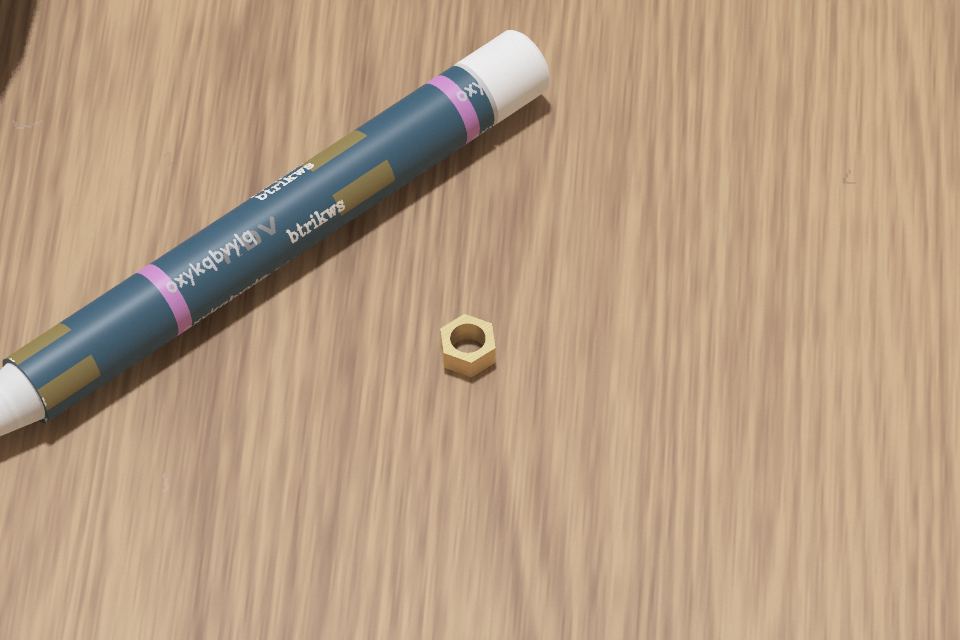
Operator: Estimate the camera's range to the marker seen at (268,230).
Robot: 73.8 centimetres.
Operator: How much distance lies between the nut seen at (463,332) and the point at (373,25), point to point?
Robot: 7.8 centimetres.
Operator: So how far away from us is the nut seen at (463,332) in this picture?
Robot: 73.8 centimetres.
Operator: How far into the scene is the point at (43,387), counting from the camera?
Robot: 71.9 centimetres.
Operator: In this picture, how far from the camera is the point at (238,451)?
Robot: 72.5 centimetres.
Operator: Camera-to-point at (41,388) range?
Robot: 71.8 centimetres.
